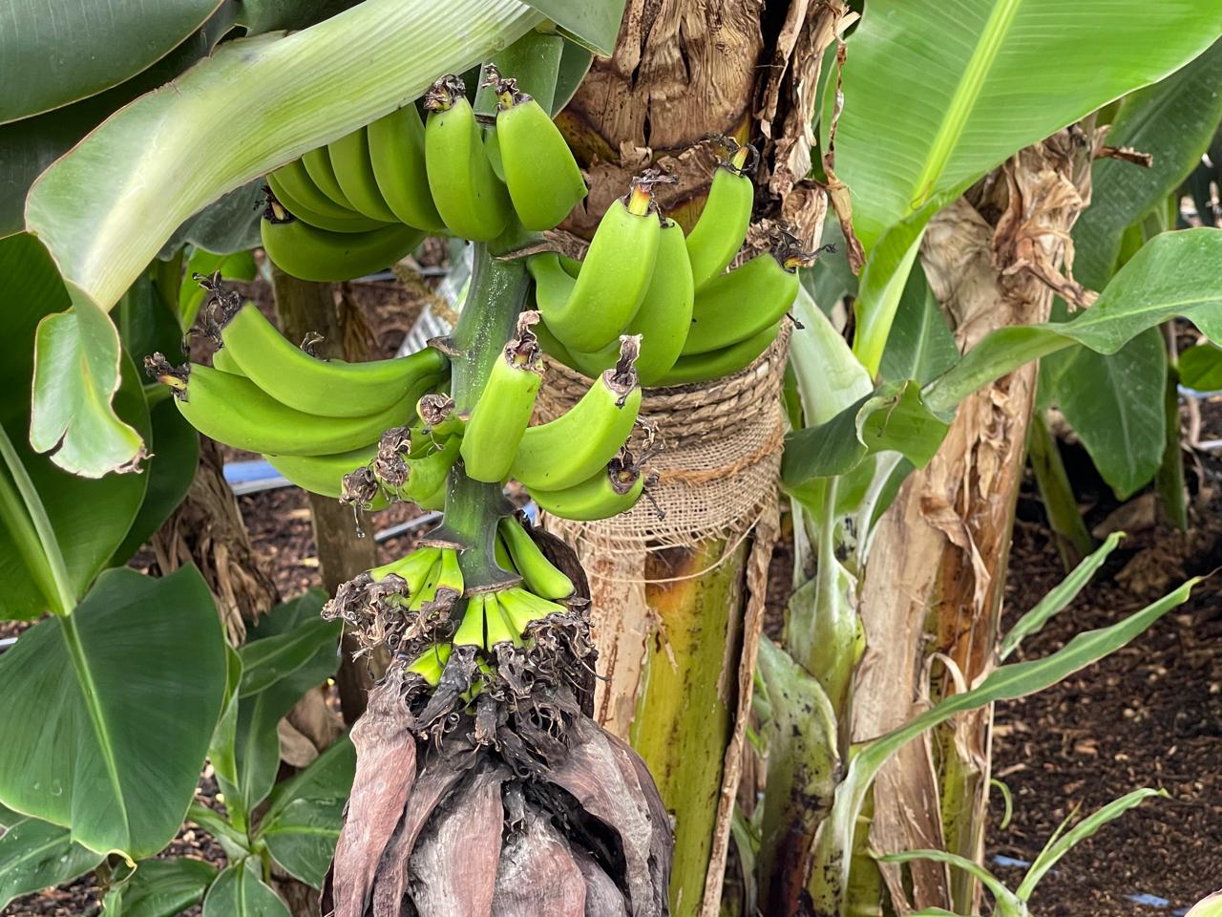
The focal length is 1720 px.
Measured across, the twine wrapping @ (689, 458) comes to 202 millimeters.
In this image, the depth of the bunch of green bananas @ (420, 183) is roughly 1104 millimeters.
The true width of the green banana @ (266, 415) is 35 millimeters.
